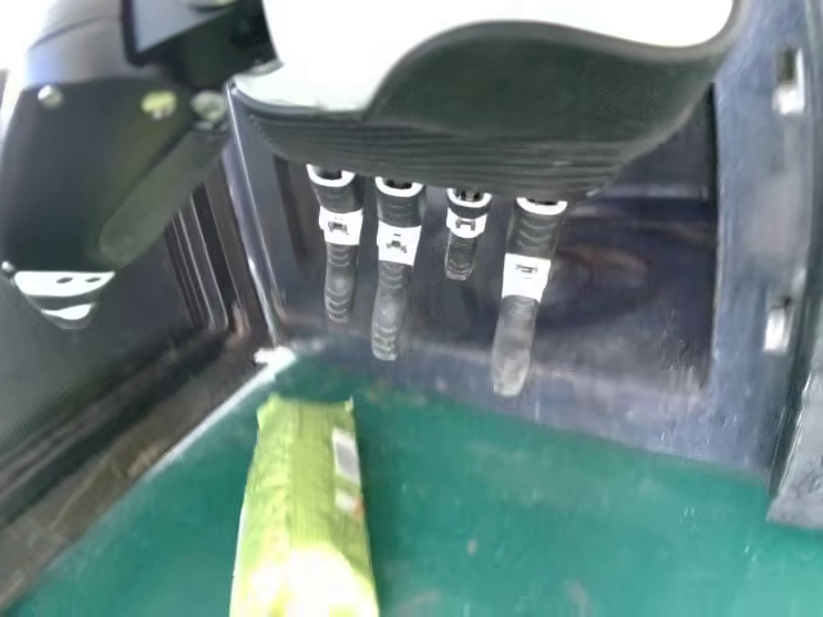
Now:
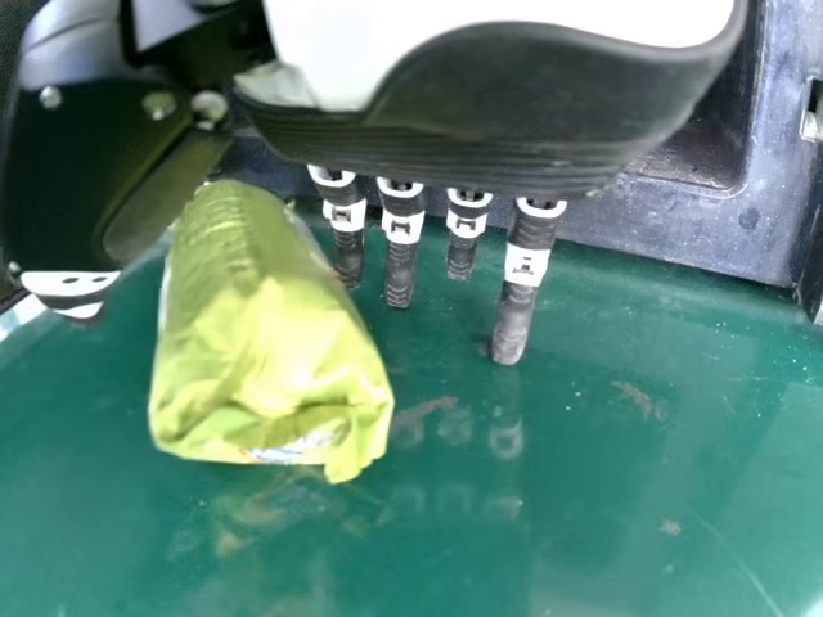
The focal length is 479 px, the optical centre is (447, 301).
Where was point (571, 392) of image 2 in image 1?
[531, 589]
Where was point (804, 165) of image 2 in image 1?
[767, 374]
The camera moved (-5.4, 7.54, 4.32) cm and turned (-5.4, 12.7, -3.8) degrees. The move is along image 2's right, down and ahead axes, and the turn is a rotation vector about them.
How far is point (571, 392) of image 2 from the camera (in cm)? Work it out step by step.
Match in image 1: (531, 589)
Lens distortion: too large to triangulate
Estimated depth ≈ 15.0 cm
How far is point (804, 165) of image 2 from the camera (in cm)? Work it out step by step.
Match in image 1: (767, 374)
Lens distortion: too large to triangulate
Estimated depth ≈ 15.8 cm
